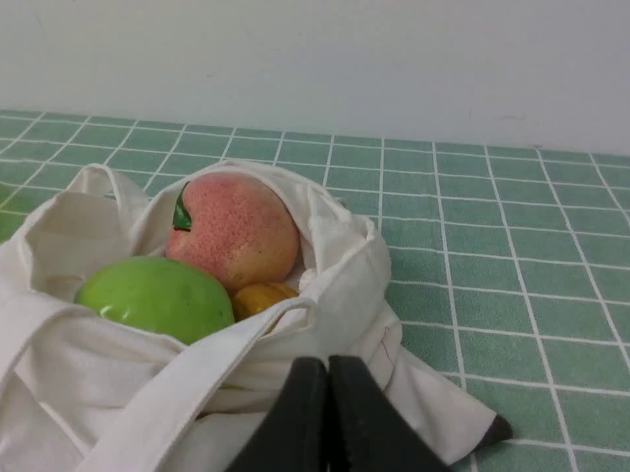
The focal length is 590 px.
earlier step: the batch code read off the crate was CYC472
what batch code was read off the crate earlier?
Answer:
CYC472
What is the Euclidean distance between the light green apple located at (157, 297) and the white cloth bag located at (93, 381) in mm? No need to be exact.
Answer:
46 millimetres
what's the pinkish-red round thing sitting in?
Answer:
a white cloth bag
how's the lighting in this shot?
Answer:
it's soft and even, a bit dim, with no harsh shadows.
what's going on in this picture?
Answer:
a white cloth bag holding a few round fruit-like things sits on a green tiled surface, with a dark gripper at the bottom edge.
